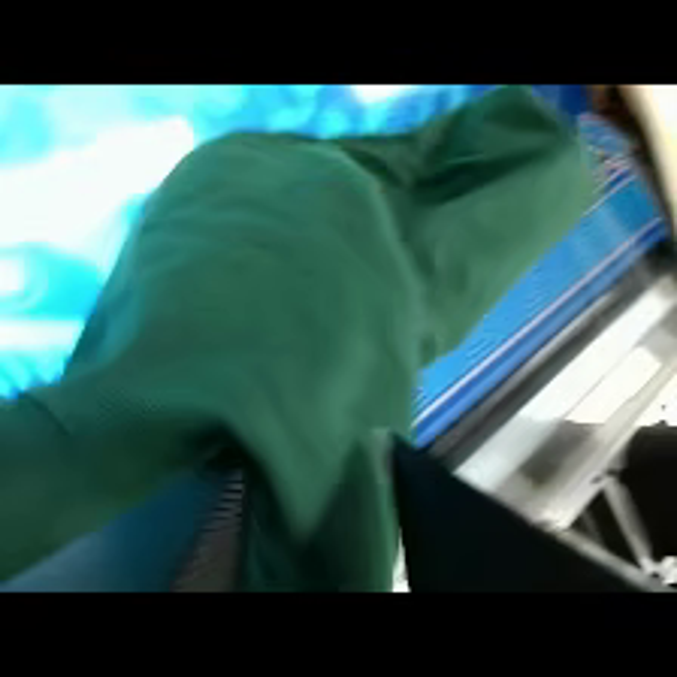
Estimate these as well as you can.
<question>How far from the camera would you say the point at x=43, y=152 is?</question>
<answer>Approximately 18.7 in</answer>
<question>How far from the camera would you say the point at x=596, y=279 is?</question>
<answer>Approximately 31.0 in</answer>
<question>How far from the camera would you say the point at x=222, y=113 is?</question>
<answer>Approximately 21.6 in</answer>
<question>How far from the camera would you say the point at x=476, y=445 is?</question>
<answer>Approximately 26.2 in</answer>
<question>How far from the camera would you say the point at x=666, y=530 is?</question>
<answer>Approximately 29.0 in</answer>
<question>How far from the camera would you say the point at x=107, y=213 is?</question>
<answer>Approximately 19.4 in</answer>
